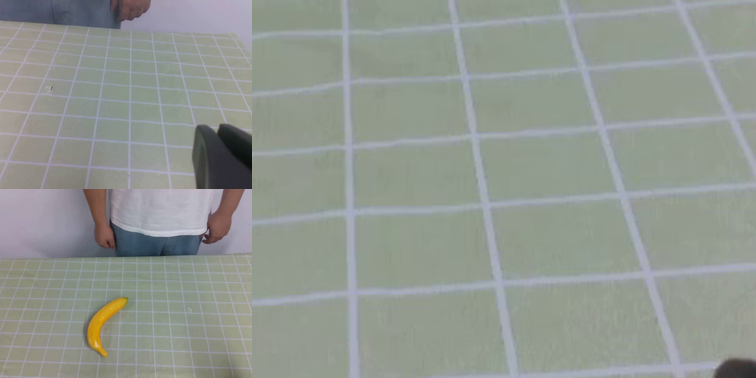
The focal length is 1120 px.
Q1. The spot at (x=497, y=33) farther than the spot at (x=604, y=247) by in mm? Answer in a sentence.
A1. Depth-wise, the spot at (x=497, y=33) exceeds the spot at (x=604, y=247) by 104 millimeters.

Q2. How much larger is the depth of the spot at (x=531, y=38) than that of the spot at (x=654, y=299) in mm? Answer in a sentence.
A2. The extra depth of the spot at (x=531, y=38) over the spot at (x=654, y=299) is 121 millimeters.

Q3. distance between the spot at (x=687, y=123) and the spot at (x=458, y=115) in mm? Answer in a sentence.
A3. The estimated distance from the spot at (x=458, y=115) to the spot at (x=687, y=123) is 89 millimeters.

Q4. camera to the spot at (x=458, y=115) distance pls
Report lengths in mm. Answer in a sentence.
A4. From the look of it, the spot at (x=458, y=115) is 453 millimeters from the camera.

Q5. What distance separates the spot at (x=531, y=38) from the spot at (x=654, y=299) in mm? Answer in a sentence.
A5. A string stretched from the spot at (x=531, y=38) to the spot at (x=654, y=299) would measure 163 millimeters.

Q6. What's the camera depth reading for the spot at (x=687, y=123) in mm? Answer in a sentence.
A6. The photo places the spot at (x=687, y=123) at a depth of 446 millimeters.

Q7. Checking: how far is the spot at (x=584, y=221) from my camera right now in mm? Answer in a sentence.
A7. From the look of it, the spot at (x=584, y=221) is 404 millimeters from the camera.

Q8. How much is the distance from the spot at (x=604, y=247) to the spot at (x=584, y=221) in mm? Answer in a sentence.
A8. The spot at (x=604, y=247) and the spot at (x=584, y=221) are 15 millimeters apart.

